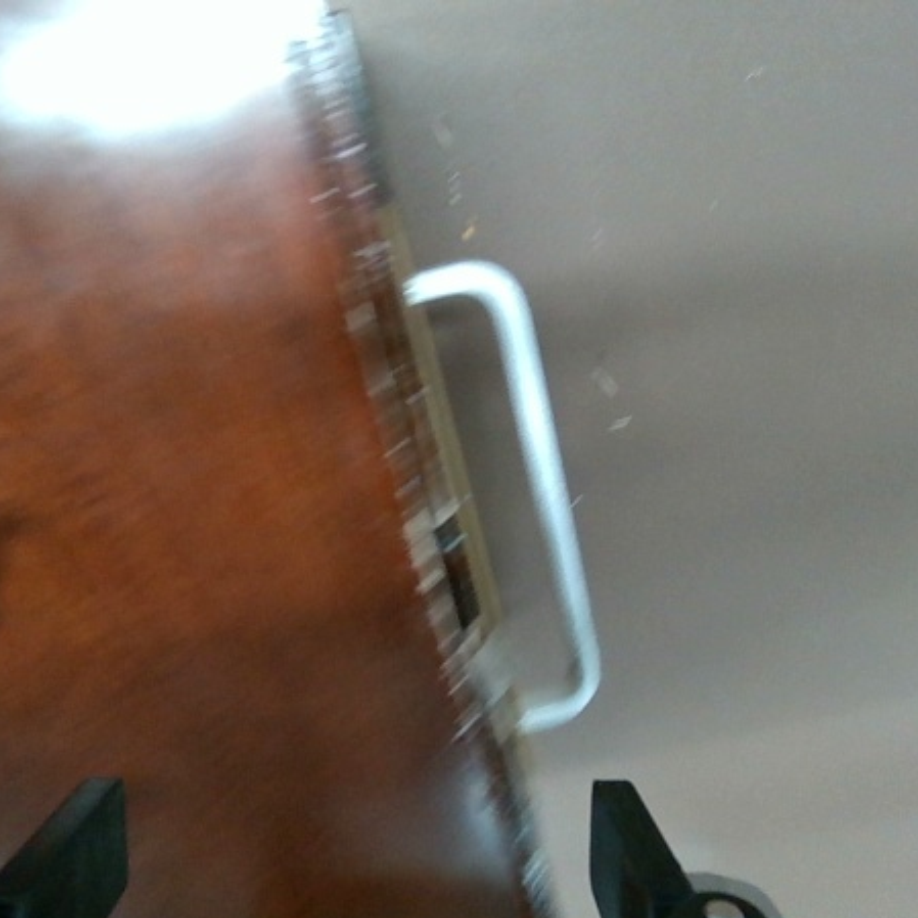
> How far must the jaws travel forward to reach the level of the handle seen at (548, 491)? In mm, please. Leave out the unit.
263
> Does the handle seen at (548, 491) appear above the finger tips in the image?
yes
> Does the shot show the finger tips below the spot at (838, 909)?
no
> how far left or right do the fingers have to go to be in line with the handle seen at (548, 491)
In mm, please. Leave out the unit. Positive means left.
-84
